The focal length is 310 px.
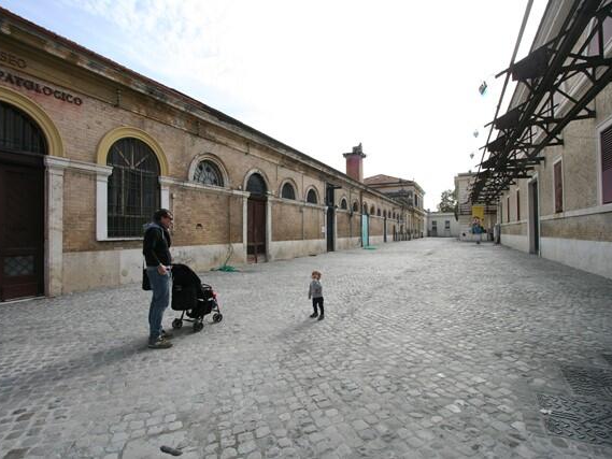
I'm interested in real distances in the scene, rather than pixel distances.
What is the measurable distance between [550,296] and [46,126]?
456 inches

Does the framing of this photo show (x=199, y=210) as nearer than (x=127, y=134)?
No

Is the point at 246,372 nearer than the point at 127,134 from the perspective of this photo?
Yes

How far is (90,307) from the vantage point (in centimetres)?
613

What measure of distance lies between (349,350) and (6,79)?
8.54 meters

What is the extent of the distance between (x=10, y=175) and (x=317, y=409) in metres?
8.03

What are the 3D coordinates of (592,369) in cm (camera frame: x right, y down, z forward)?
(294, 144, 317)

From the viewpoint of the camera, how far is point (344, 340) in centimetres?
421

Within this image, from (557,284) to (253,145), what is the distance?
11.9 m

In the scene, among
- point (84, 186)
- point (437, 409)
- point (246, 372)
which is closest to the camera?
point (437, 409)

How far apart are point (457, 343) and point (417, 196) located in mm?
61734

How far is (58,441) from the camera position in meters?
2.27

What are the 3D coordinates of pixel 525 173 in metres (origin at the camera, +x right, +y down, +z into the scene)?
(11.93, -3.04, 16.82)

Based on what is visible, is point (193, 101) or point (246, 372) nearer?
point (246, 372)

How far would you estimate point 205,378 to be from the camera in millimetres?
3175

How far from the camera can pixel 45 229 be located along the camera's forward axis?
7174 mm

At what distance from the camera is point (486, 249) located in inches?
842

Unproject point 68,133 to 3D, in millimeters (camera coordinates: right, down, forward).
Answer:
(-5619, -2267, 7561)

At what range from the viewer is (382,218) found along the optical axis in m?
35.3

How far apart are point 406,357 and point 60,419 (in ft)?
10.8

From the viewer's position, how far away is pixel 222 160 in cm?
1240

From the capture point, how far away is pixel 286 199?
1662cm

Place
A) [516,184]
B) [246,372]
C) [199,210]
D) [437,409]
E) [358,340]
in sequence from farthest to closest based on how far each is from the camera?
1. [516,184]
2. [199,210]
3. [358,340]
4. [246,372]
5. [437,409]
